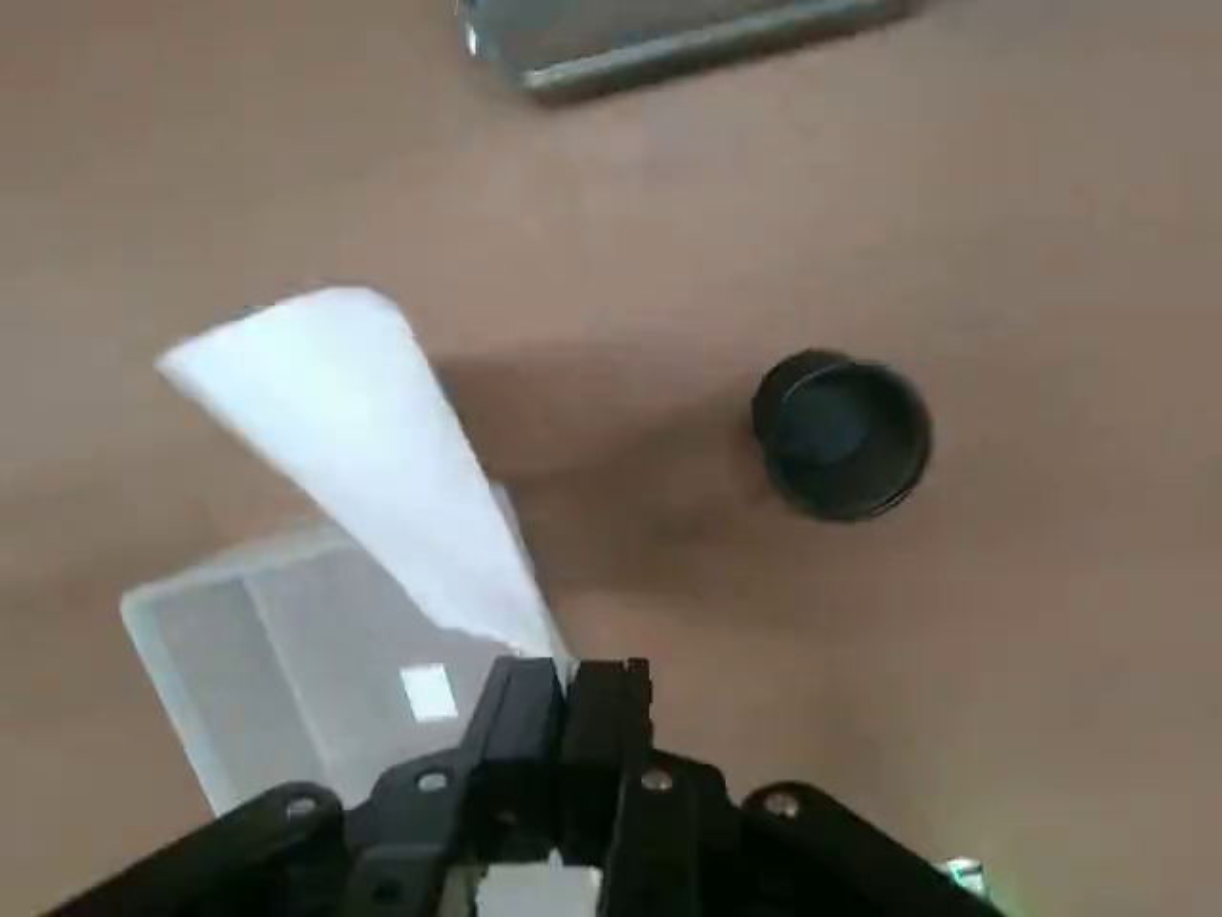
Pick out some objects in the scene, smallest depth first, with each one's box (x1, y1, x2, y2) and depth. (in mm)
- black cup: [752, 350, 932, 522]; 485 mm
- clear plastic container: [122, 523, 510, 814]; 570 mm

